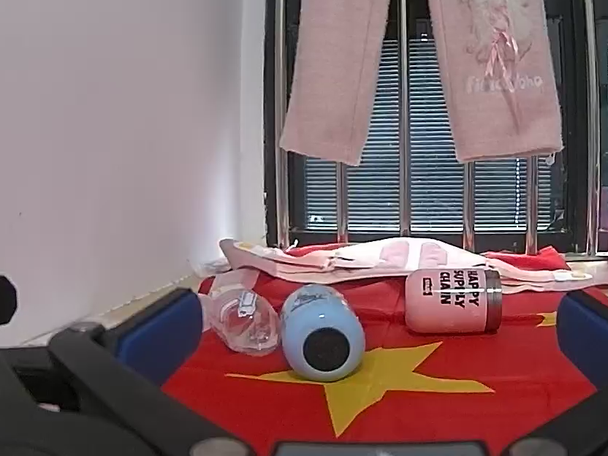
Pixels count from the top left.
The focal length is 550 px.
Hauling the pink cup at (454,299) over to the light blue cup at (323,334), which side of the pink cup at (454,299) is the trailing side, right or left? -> right
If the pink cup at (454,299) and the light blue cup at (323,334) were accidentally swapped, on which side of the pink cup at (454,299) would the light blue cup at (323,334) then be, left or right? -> right
